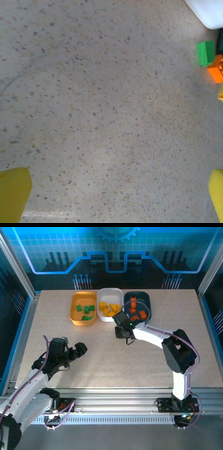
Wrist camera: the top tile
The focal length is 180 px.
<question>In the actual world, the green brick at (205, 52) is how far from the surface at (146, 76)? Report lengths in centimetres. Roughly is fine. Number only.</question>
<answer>14</answer>
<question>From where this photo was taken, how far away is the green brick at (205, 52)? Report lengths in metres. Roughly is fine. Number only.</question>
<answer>0.31</answer>
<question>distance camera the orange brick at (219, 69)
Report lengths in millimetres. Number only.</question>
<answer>332</answer>
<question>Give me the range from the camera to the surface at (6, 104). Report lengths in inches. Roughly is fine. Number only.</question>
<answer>6</answer>
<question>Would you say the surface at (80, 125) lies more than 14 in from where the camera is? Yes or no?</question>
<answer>No</answer>
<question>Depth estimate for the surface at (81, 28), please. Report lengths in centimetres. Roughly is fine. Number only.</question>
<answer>19</answer>
